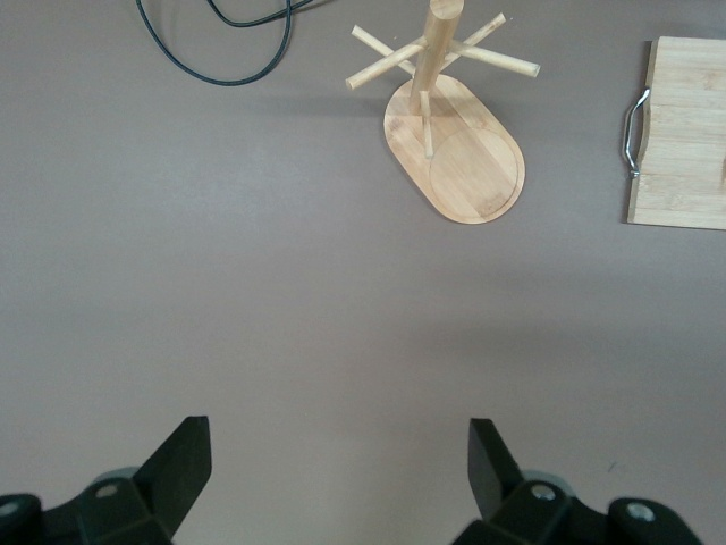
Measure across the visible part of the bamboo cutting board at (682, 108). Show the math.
Physical span ≈ 23.8 cm
Edge pixels: (676, 224), (687, 39)
Span in pixels = sqrt((687 - 676)^2 + (224 - 39)^2) = 185 px
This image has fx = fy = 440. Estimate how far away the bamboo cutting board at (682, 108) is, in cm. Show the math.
Distance from the camera = focal length * physical span / span in pixels = 440 * 23.8 / 185 = 56.6 cm
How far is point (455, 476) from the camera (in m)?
0.658
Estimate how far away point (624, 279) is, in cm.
61.5
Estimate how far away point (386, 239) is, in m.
0.620
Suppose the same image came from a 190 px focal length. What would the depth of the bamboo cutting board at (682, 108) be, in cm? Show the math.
Distance from the camera = focal length * physical span / span in pixels = 190 * 23.8 / 185 = 24.4 cm
